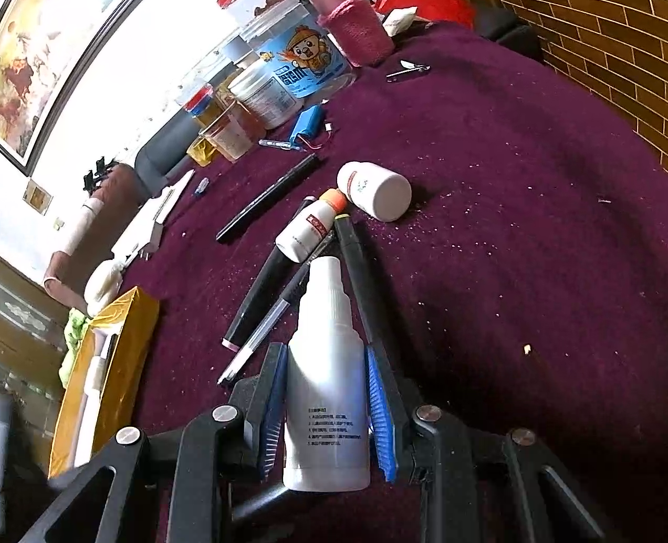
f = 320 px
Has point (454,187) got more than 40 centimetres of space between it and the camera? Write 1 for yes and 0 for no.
0
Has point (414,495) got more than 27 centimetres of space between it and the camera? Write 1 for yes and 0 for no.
0
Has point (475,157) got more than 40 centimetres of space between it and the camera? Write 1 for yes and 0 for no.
0
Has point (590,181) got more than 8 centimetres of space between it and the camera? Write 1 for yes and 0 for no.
1
